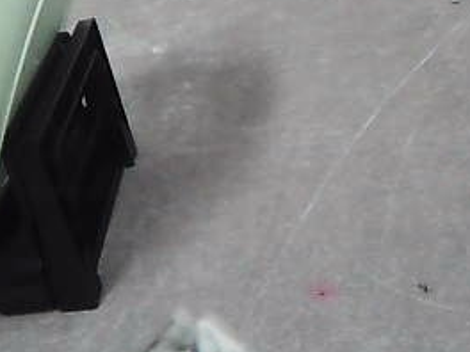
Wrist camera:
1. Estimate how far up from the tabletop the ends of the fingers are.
118 millimetres
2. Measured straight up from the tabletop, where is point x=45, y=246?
34 millimetres
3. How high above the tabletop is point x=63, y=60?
84 millimetres
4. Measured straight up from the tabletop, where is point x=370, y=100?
0 millimetres
